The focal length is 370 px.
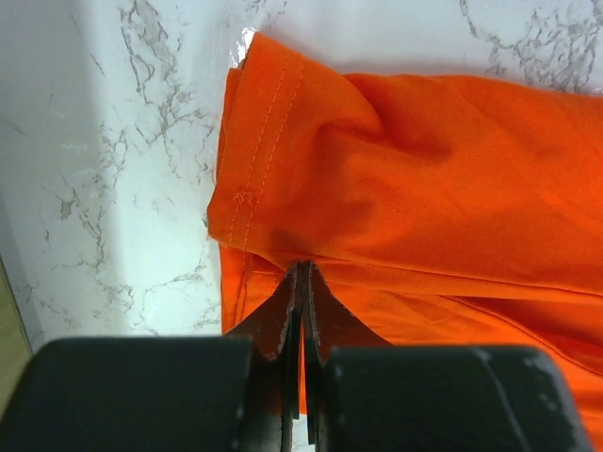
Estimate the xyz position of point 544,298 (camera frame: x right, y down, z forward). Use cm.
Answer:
(11.0, 3.3, 16.9)

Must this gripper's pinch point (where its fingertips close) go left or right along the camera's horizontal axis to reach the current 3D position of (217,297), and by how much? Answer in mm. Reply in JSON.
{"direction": "left", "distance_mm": 47}

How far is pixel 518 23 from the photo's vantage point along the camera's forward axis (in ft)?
0.42

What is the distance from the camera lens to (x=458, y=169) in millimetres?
143

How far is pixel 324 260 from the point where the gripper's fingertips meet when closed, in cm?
1.6

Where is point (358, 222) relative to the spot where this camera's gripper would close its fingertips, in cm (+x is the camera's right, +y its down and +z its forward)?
(2.3, -2.1, 0.2)

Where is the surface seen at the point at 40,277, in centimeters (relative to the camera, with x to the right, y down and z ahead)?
(-14.5, 2.7, 20.0)

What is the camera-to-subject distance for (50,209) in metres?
0.18

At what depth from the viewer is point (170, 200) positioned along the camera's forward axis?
17.2cm

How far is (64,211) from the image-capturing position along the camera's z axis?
17.7 centimetres

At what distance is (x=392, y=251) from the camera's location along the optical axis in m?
0.16

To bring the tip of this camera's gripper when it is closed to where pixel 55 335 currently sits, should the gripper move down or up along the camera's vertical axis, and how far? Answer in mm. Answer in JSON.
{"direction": "down", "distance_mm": 48}

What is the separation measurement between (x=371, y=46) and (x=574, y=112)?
7.8 centimetres

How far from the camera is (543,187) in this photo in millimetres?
148

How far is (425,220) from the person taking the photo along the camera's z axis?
0.503ft

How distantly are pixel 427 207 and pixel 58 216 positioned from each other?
172mm

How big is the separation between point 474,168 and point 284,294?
0.09 meters

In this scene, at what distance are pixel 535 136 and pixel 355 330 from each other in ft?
0.36

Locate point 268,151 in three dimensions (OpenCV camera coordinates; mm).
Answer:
(-15, -30, 143)

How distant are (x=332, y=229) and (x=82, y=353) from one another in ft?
0.41

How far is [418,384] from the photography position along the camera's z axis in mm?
31

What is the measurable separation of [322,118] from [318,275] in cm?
5.8
